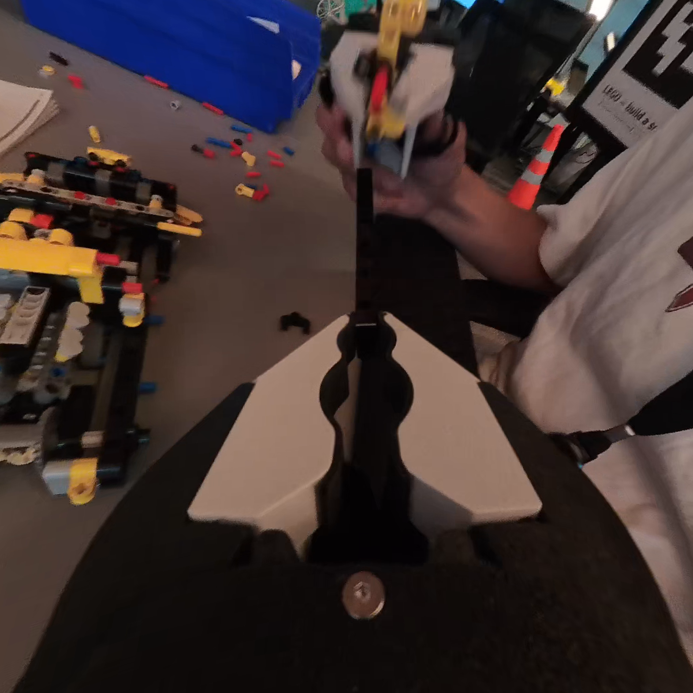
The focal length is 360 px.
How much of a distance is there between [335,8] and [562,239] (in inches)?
41.65

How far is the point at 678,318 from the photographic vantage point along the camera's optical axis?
22.4 centimetres

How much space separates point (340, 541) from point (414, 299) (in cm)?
20.3

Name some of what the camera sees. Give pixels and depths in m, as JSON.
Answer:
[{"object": "table", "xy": [246, 272], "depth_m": 0.288}, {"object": "long black beam", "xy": [364, 244], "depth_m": 0.150}]

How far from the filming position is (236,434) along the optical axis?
0.268 feet

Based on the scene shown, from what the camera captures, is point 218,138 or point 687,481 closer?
point 687,481

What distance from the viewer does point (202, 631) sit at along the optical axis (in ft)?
0.156

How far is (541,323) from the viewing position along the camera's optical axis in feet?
1.112

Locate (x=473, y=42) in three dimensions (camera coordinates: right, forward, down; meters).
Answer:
(0.420, 1.127, -0.986)

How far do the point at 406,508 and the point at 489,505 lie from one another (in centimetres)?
1.8

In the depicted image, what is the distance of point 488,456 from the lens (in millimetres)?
72

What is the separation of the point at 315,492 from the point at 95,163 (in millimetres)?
301

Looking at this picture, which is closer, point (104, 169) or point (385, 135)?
point (385, 135)

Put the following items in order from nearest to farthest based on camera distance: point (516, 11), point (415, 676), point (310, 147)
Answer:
1. point (415, 676)
2. point (310, 147)
3. point (516, 11)

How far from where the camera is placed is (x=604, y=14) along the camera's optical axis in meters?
4.306

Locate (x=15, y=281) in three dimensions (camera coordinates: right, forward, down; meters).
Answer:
(-0.155, 0.181, -0.031)

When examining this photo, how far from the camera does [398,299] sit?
304 millimetres

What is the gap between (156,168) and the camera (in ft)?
1.083
